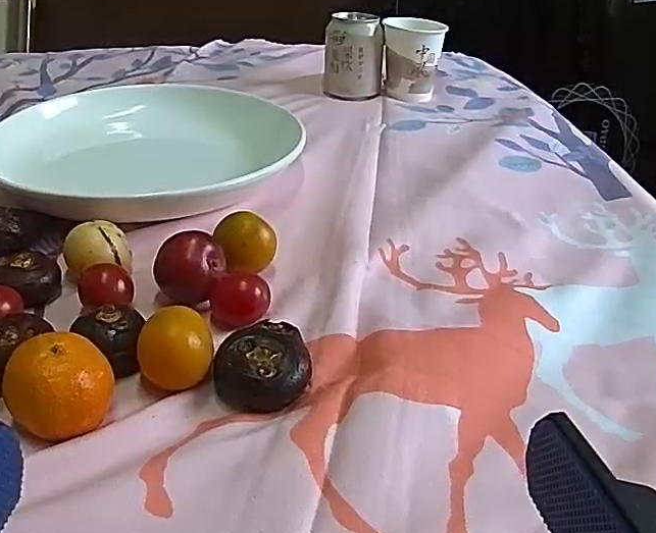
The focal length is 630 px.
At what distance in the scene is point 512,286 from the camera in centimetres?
36.2

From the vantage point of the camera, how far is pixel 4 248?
35.9 cm

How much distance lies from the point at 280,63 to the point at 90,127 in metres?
0.320

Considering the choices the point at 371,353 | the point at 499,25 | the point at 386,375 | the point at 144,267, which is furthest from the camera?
the point at 499,25

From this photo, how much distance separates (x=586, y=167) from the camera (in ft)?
1.667

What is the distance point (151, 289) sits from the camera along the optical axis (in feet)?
1.142

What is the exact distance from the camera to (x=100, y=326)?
0.922 feet

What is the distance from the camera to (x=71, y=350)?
0.784 ft

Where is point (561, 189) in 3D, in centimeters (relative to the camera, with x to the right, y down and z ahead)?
(18.8, -6.1, 47.8)

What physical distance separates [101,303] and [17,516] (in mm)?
138

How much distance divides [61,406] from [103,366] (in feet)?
0.087

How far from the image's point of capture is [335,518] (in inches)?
8.37

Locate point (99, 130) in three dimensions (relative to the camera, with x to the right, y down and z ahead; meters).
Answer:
(-0.206, -0.123, 0.534)

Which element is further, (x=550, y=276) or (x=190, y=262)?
(x=550, y=276)

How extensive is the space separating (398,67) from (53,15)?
3.493 ft

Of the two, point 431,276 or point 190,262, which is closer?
point 190,262

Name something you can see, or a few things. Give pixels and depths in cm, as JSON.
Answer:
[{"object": "paper cup", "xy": [414, 58], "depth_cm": 65.0}, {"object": "large orange", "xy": [57, 384], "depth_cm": 22.7}, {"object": "can", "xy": [353, 53], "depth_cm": 65.4}, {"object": "dark fruit", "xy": [261, 364], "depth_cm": 27.0}]

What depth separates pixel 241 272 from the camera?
323 mm
